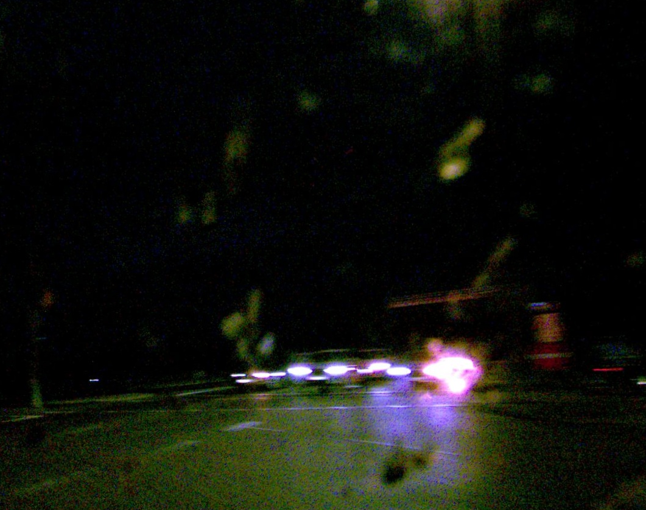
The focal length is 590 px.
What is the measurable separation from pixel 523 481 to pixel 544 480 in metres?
0.23

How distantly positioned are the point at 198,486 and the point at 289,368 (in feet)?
71.0

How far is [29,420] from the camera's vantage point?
47.5 feet

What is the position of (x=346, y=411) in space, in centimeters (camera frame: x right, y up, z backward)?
(60, -386, -1512)

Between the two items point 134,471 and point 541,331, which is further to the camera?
point 541,331

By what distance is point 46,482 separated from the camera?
677cm

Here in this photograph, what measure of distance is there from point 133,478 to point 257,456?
2180mm

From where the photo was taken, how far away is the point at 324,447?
31.2 ft

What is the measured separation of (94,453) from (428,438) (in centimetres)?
566

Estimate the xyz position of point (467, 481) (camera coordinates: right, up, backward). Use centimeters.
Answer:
(160, -250, -690)

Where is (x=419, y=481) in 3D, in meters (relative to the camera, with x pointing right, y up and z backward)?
(1.09, -2.54, -6.89)

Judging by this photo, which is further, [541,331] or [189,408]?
[541,331]

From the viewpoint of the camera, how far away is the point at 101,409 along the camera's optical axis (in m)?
17.1

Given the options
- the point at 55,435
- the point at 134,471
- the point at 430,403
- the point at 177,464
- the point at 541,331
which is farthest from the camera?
the point at 541,331

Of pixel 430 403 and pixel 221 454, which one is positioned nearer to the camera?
pixel 221 454

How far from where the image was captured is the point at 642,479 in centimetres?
702

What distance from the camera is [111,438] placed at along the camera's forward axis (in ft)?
36.0

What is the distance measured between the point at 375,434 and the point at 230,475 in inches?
167

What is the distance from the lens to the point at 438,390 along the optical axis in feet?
69.2

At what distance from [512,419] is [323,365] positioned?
11.8 metres

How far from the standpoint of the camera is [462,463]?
312 inches

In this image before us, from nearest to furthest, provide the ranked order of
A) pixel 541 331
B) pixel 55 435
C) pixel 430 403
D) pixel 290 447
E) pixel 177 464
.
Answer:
pixel 177 464
pixel 290 447
pixel 55 435
pixel 430 403
pixel 541 331

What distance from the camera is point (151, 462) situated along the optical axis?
8230 mm
